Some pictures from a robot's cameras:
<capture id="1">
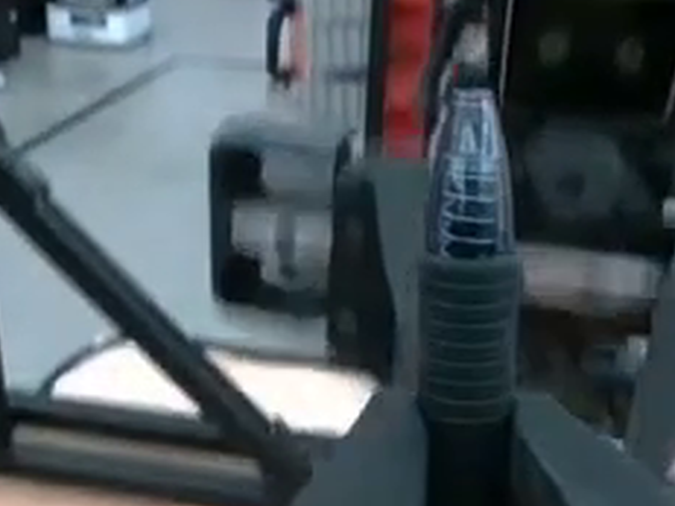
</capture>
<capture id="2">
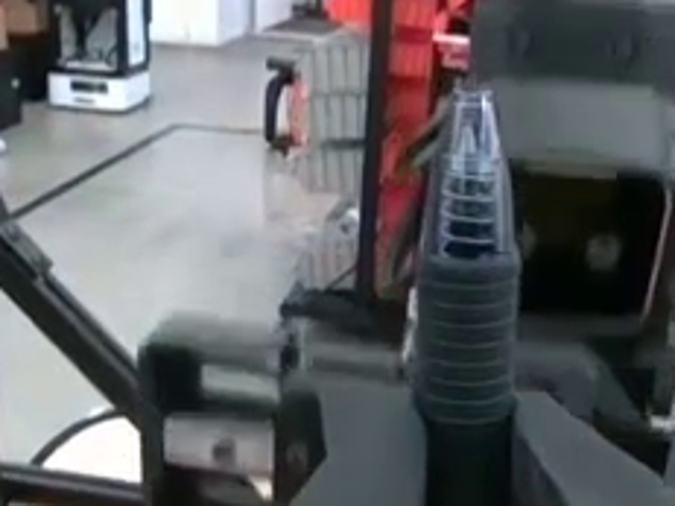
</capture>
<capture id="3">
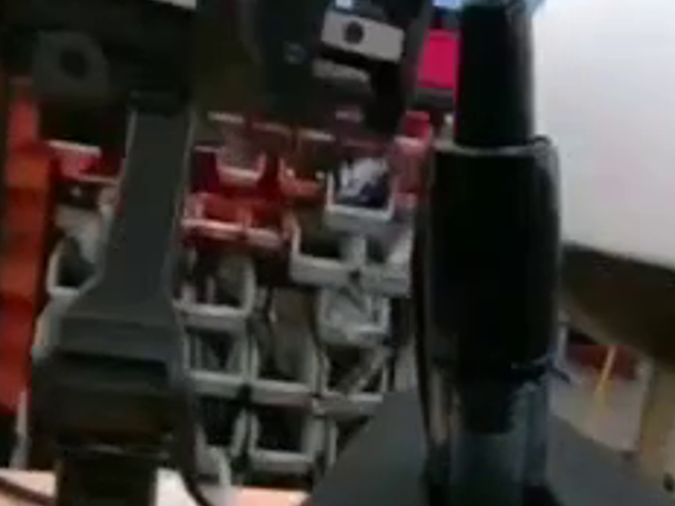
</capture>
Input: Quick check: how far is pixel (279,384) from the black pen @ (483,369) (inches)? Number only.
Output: 81.1
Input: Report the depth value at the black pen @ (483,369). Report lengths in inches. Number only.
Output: 3.1
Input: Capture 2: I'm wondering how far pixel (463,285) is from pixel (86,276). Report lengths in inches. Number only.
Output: 119.7
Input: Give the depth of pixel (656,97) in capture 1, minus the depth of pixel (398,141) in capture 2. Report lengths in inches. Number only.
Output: -87.6
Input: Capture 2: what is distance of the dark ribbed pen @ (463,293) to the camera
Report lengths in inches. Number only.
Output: 3.7
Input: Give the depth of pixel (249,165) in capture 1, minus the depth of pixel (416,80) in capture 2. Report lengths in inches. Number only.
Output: -83.6
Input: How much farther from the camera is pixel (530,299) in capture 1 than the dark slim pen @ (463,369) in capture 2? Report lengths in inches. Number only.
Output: 5.5
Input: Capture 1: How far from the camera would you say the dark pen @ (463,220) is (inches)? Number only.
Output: 3.6
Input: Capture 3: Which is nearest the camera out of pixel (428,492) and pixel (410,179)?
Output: pixel (428,492)
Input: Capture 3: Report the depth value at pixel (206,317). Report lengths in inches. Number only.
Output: 81.7
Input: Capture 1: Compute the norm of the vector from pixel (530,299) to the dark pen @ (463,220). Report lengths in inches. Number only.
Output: 5.8
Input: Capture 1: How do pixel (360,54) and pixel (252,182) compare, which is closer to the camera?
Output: pixel (252,182)
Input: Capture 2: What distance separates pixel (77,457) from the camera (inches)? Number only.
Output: 27.0
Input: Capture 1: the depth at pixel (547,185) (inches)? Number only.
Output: 9.3
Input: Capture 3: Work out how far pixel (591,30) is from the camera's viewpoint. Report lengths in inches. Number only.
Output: 14.7
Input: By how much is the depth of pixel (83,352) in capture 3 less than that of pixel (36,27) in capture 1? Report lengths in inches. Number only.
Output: 176.6
